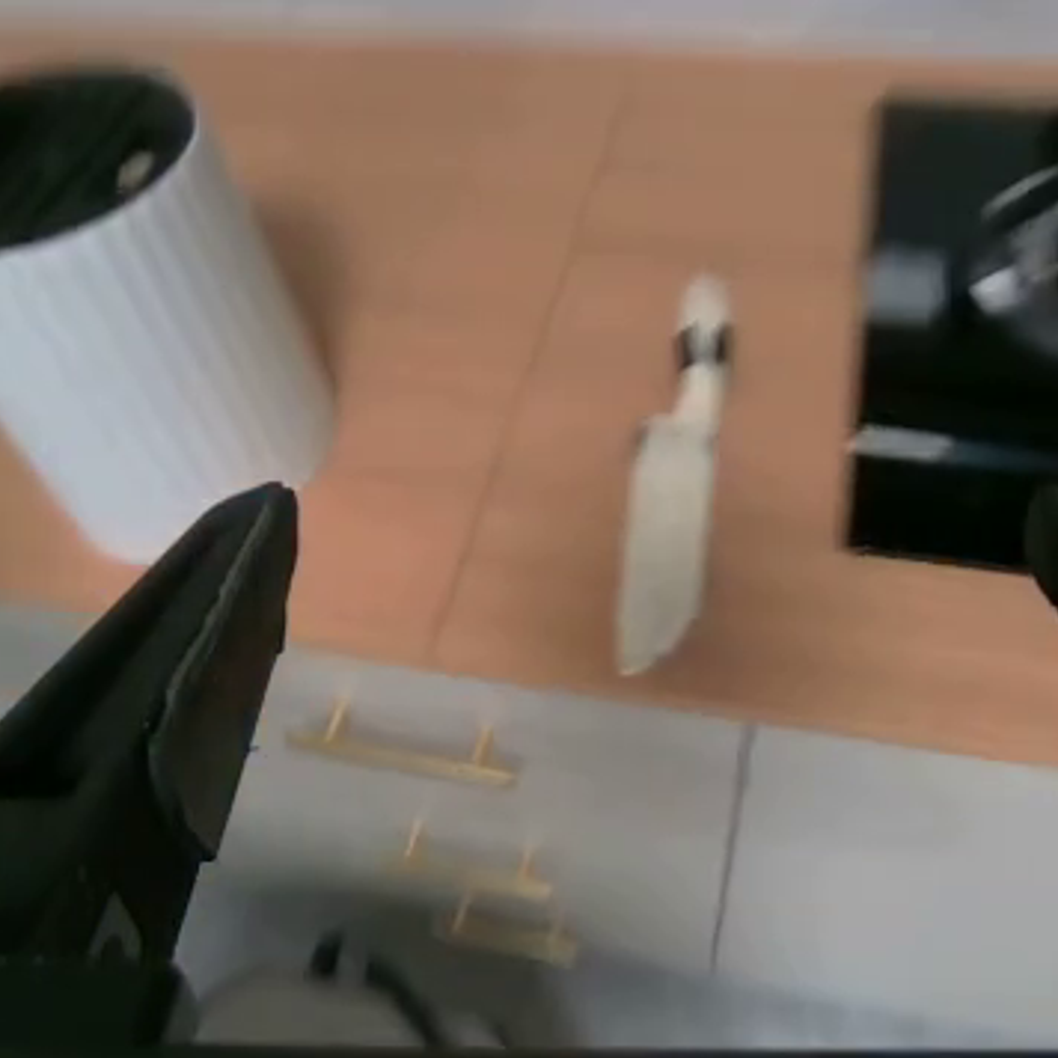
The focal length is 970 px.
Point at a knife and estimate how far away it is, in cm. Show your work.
Pixel: (670, 503)
Opposite edges: (635, 471), (711, 480)
Span in pixels = sqrt((711 - 635)**2 + (480 - 471)**2) = 77 px
Physical span ~ 4.0 cm
Depth = focal length * physical span / span in pixels = 970 * 4.0 / 77 = 50.4 cm
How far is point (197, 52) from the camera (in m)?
0.762
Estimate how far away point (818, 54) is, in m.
0.713
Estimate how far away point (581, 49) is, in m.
0.733
